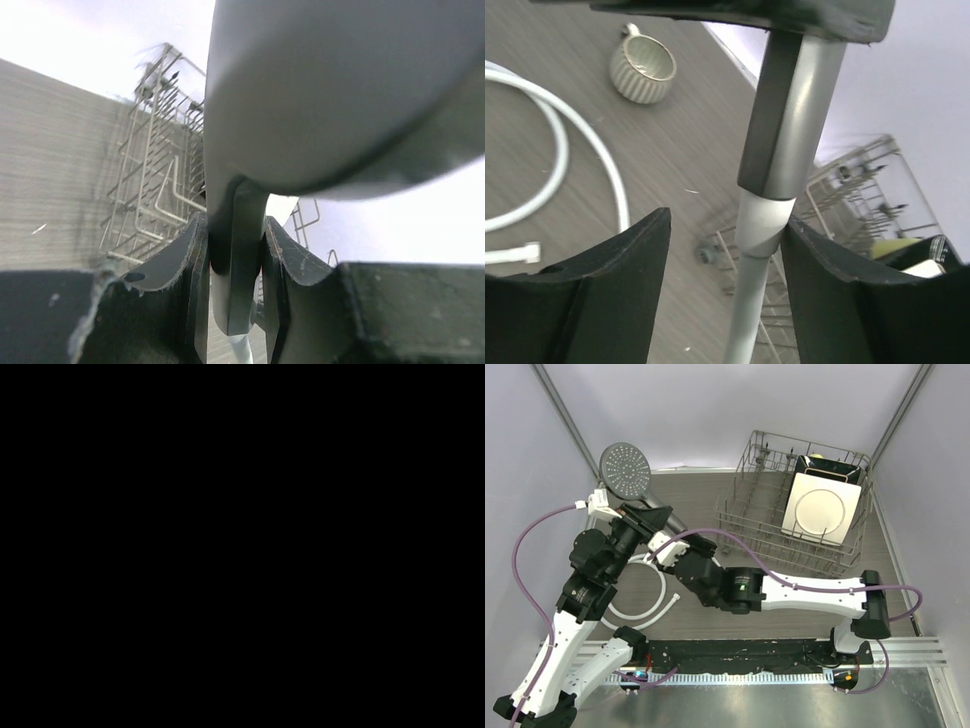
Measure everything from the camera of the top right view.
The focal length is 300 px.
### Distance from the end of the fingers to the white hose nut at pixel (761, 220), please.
Roughly 1.4in.

